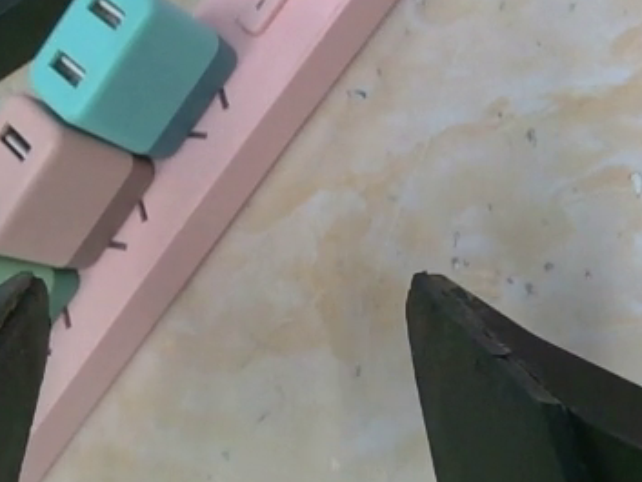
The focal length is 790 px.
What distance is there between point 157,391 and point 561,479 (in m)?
0.194

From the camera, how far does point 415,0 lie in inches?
9.57

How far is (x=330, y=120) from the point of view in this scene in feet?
0.817

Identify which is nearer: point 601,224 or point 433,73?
point 601,224

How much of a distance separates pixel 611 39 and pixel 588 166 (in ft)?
0.120

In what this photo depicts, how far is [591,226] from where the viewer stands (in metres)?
0.218

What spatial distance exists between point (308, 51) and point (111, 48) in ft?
0.193

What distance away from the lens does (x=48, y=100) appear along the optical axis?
19.8cm

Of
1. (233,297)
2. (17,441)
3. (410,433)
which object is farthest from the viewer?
(233,297)

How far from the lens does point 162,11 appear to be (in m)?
0.194

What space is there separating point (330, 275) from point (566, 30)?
0.099 metres

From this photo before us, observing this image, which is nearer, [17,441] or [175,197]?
[17,441]

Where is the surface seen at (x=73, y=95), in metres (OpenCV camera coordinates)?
(-0.064, -0.037, 0.195)

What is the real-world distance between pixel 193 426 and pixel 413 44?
0.454ft

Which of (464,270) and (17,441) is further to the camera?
(464,270)

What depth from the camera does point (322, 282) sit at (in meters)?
0.243

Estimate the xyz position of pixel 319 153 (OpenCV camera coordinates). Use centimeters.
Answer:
(-0.1, -2.8, 24.9)

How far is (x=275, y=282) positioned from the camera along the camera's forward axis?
249mm

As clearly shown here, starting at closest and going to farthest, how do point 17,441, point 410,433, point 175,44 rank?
1. point 17,441
2. point 175,44
3. point 410,433

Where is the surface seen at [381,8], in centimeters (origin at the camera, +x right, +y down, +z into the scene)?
(1.8, -7.1, 23.6)

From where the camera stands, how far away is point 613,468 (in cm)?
7.3

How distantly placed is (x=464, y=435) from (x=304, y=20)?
144 millimetres

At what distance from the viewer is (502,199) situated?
0.227 meters
